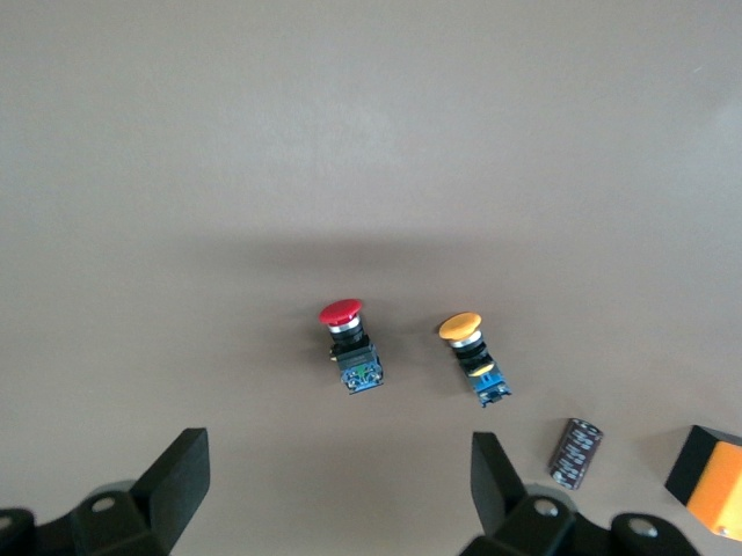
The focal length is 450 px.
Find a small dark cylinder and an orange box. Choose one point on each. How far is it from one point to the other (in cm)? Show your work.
Small dark cylinder: at (575, 453), depth ≈ 42.4 cm
Orange box: at (710, 477), depth ≈ 42.1 cm
Difference in the image plane ≈ 12.8 cm
Depth difference = 42.4 - 42.1 = 0.3 cm
Straight-line distance = √(difference in the image plane² + depth difference²) = √(12.8² + 0.3²) = 12.8 cm
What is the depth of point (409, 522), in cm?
45.4
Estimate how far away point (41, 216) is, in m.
0.380
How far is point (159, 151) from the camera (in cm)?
37.5
